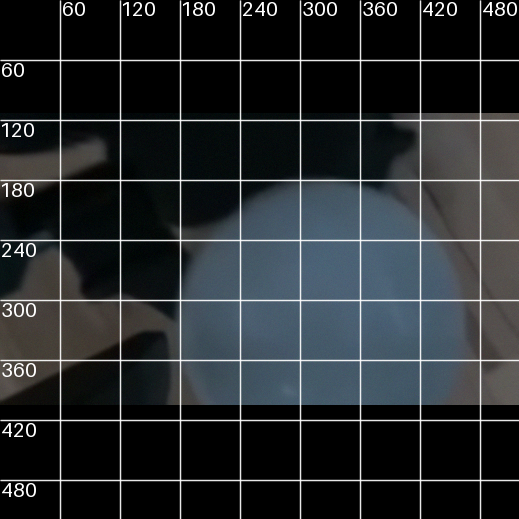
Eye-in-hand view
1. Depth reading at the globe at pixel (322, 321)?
~115 mm
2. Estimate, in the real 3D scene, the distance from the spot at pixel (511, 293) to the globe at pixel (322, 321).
~165 mm
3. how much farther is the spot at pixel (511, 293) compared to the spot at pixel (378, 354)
~136 mm
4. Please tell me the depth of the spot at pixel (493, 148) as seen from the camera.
~255 mm
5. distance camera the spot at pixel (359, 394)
~115 mm
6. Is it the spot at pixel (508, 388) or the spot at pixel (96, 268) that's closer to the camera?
the spot at pixel (96, 268)
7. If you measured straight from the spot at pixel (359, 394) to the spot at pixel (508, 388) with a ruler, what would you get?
~155 mm
